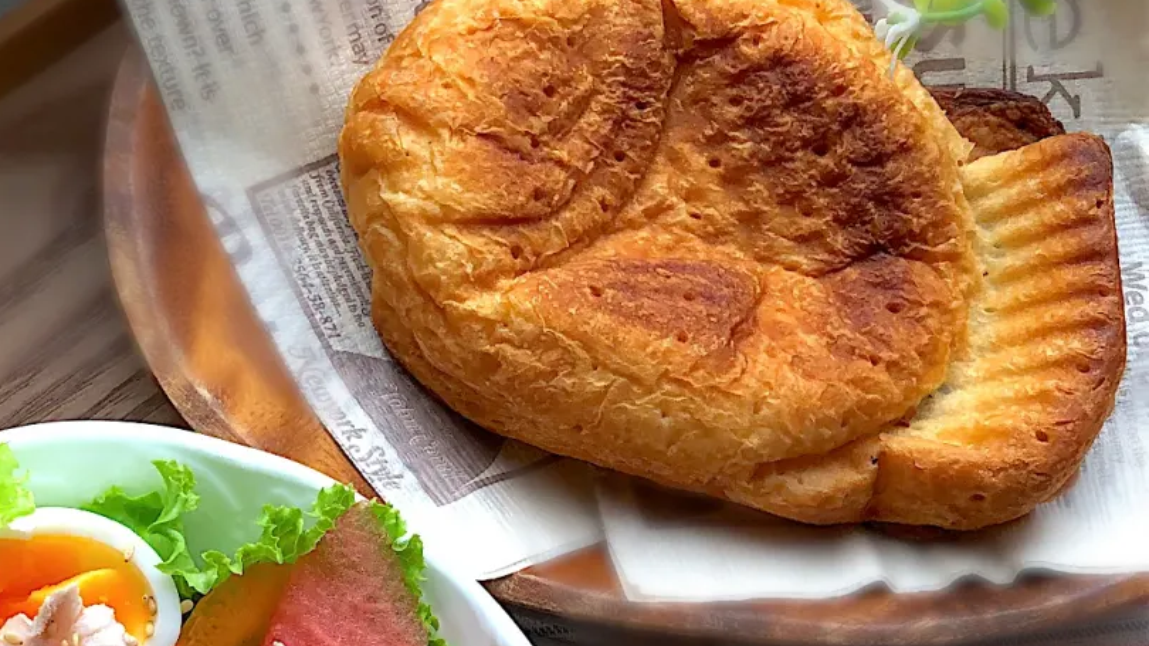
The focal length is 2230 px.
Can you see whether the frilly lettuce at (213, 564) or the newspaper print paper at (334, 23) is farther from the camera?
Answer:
newspaper print paper
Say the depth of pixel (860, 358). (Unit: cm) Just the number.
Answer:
40.9
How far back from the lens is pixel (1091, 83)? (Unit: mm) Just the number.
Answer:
447
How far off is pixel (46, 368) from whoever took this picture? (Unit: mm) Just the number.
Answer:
421
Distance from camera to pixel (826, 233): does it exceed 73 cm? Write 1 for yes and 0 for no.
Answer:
0
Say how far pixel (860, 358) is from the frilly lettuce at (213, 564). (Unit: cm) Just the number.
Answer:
12.7
